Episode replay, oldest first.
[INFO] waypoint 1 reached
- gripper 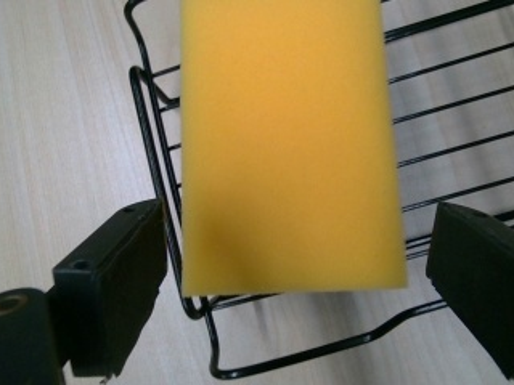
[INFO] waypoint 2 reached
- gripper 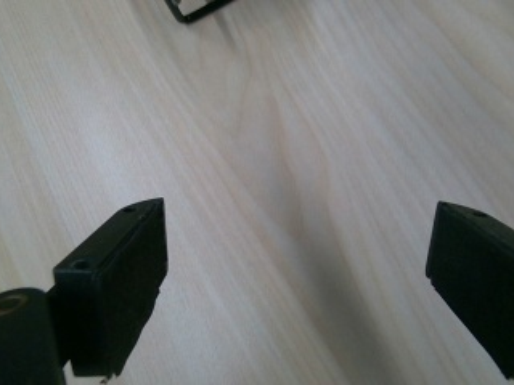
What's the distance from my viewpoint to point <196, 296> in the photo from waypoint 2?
about 16.1 cm
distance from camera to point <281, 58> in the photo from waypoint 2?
about 16.8 cm
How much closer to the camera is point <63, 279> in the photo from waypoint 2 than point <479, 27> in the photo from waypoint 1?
11.1 cm
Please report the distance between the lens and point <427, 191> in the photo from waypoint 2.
about 15.4 cm
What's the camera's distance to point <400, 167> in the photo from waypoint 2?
about 15.7 cm
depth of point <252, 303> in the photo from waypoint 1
about 17.0 cm
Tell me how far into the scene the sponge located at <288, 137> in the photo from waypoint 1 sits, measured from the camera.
about 11.0 cm
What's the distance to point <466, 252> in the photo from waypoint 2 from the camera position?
about 8.0 cm
